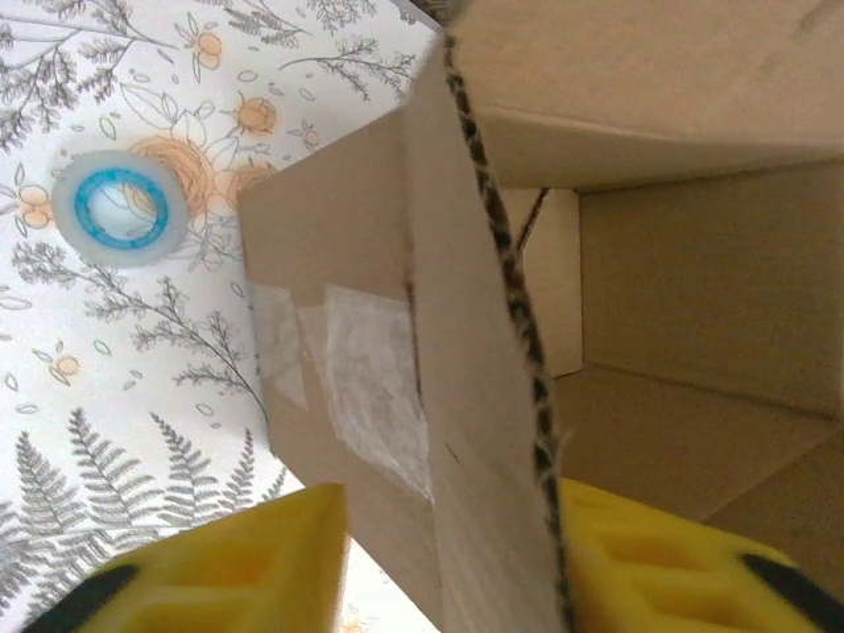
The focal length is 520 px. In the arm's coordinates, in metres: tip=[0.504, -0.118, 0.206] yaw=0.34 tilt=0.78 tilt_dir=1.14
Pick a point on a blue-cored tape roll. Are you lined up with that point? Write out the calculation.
Blue-cored tape roll: at (120, 206)
Spot straight below the gripper: (219, 416)
Offset right in the picture ≈ -0.044 m
Offset up in the picture ≈ 0.093 m
Picture right, in the arm's axes = (cos(yaw), sin(yaw)) = (cos(0.34), sin(0.34)) = (0.943, 0.333)
Picture up, in the arm's axes = (-sin(yaw), cos(yaw)) = (-0.333, 0.943)
Move = offset right · picture right + offset up · picture up = -0.044 · (0.943, 0.333) + 0.093 · (-0.333, 0.943) = (-0.072, 0.073) m
Goal = tip + move = (0.504, -0.118) + (-0.072, 0.073) = (0.432, -0.045) m
Distance to move = √((-0.072)² + 0.073²) = 0.103 m
Lined up (within 0.02 m)? 0.103 ≥ 0.02, so no
